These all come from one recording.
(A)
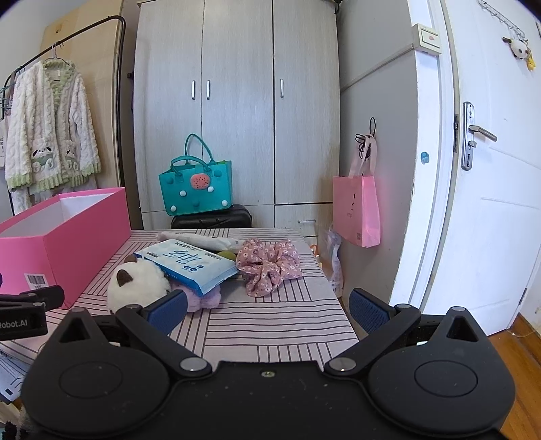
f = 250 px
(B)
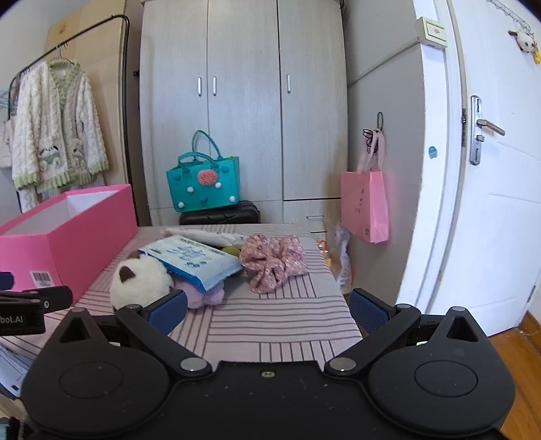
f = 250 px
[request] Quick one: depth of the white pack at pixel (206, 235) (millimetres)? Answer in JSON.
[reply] {"answer_mm": 361}
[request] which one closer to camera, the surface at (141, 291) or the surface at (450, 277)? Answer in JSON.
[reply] {"answer": "surface at (141, 291)"}
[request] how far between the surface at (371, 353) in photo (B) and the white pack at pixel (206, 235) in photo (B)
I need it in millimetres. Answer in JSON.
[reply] {"answer_mm": 322}
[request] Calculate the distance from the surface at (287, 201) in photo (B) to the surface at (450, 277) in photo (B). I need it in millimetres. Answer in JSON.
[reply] {"answer_mm": 829}
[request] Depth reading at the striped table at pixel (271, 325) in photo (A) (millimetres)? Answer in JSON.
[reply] {"answer_mm": 267}
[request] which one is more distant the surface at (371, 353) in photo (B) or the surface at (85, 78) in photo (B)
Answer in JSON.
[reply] {"answer": "surface at (85, 78) in photo (B)"}
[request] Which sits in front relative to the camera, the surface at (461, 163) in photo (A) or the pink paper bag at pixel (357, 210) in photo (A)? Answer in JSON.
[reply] {"answer": "surface at (461, 163) in photo (A)"}
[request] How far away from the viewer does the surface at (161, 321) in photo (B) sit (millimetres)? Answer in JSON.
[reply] {"answer_mm": 103}
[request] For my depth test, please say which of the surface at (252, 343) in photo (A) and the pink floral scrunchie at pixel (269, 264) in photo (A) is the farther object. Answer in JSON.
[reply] {"answer": "pink floral scrunchie at pixel (269, 264) in photo (A)"}
